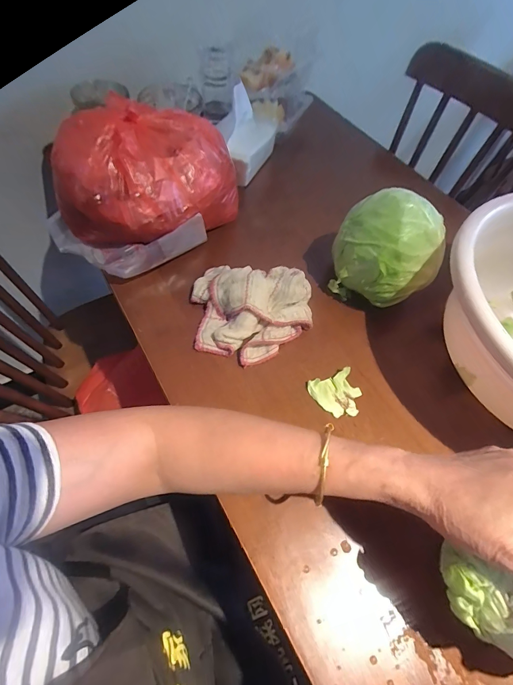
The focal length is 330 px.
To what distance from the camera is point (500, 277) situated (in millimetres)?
503

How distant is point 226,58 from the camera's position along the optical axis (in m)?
0.495

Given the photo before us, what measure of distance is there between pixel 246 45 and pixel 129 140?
289 millimetres

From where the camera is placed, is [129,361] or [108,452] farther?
[129,361]

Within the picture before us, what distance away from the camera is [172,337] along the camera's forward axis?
41.1cm

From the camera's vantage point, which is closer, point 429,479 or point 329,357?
point 429,479

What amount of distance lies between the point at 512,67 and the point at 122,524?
173.6cm

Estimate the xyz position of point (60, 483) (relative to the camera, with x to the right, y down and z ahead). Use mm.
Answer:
(-129, 93, 219)

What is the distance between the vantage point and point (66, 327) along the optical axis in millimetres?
758

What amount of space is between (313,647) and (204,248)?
0.471 metres

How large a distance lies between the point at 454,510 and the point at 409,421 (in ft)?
0.533

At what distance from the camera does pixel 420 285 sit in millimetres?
406

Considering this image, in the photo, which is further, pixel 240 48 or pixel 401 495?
pixel 240 48

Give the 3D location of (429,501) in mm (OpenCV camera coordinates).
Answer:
(118, 107, 225)

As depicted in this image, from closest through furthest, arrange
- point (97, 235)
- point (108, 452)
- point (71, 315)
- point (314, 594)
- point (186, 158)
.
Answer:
1. point (108, 452)
2. point (314, 594)
3. point (186, 158)
4. point (97, 235)
5. point (71, 315)

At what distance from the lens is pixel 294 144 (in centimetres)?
64.0

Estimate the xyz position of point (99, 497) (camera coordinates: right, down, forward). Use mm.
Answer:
(-118, 117, 250)

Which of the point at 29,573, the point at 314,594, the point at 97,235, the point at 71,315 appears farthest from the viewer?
the point at 71,315

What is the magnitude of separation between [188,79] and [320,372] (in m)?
0.499

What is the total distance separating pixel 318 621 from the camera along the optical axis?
27.7 centimetres

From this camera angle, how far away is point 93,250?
17.48 inches

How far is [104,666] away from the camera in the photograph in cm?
22.4

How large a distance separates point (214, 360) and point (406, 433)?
23.0 centimetres
